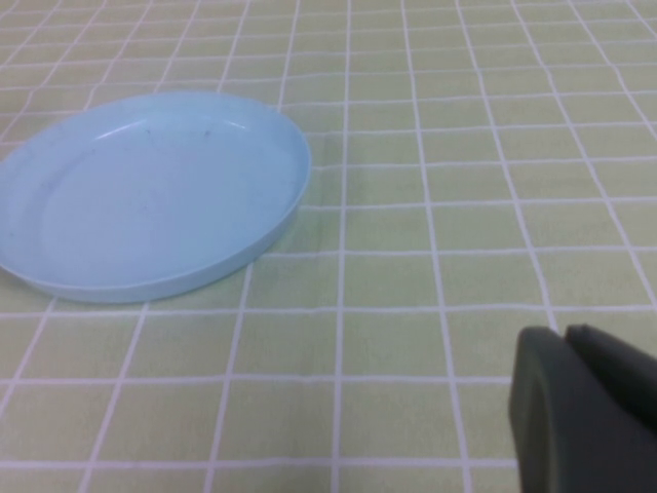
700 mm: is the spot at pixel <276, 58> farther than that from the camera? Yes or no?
No.

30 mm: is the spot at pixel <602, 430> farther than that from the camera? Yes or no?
Yes.

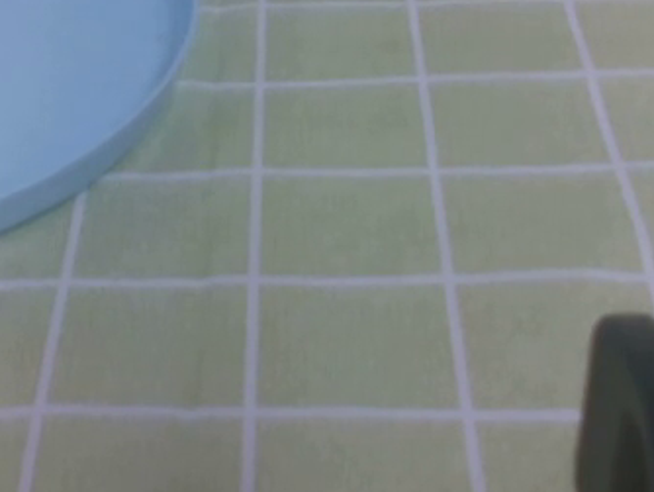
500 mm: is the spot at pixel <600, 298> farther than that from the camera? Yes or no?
No.

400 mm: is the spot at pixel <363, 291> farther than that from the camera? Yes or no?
No.

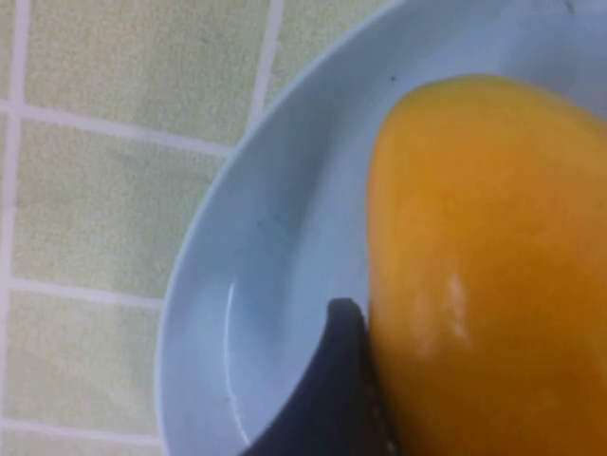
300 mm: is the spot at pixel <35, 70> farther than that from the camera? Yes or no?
No.

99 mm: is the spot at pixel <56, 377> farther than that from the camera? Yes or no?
Yes.

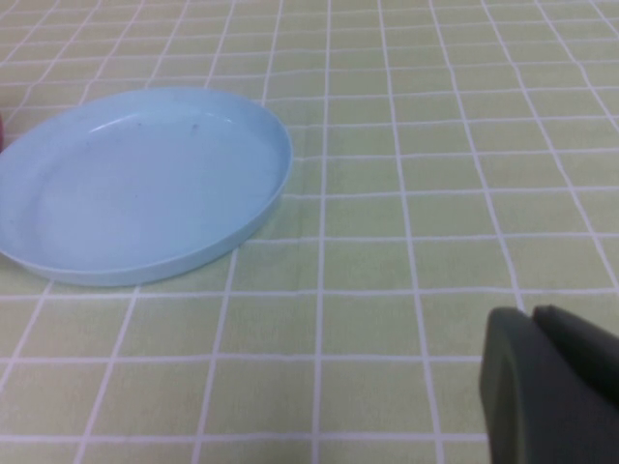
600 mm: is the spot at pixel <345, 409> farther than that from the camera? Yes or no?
No.

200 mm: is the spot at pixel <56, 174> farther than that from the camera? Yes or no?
Yes.

